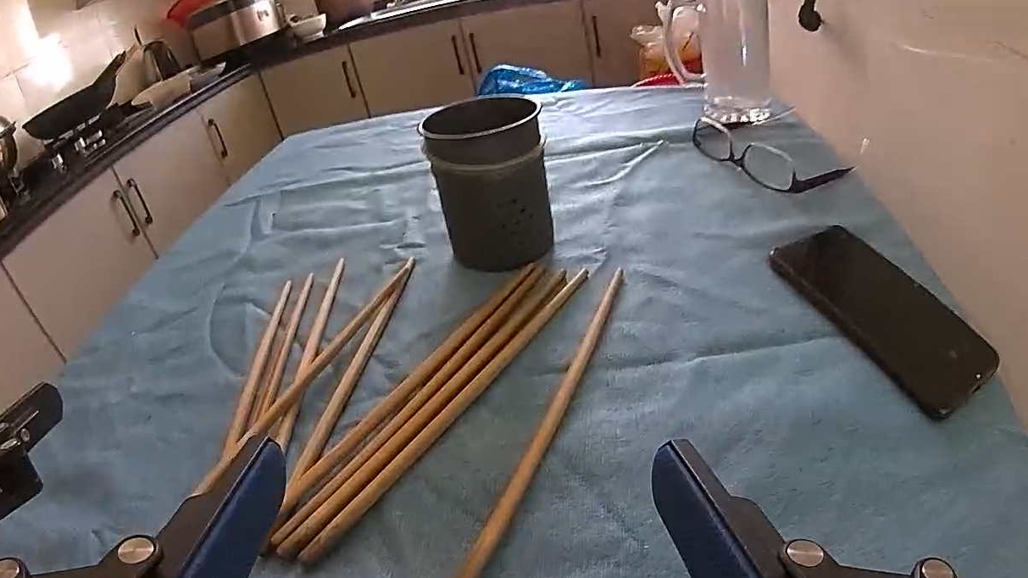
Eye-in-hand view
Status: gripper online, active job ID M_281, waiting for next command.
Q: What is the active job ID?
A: M_281
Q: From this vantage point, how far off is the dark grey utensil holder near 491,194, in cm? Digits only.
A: 31.8
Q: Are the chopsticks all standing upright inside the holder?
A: No, the chopsticks are lying on the table.
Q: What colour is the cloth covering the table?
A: Light blue
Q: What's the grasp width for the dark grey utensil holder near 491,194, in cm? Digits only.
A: 7.2
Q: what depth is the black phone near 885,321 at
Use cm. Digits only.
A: 22.7
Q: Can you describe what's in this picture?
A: A table in a kitchen holds wooden chopsticks, a dark holder, a phone, a pair of glasses and a clear mug, with gripper jaws at the bottom of the view.
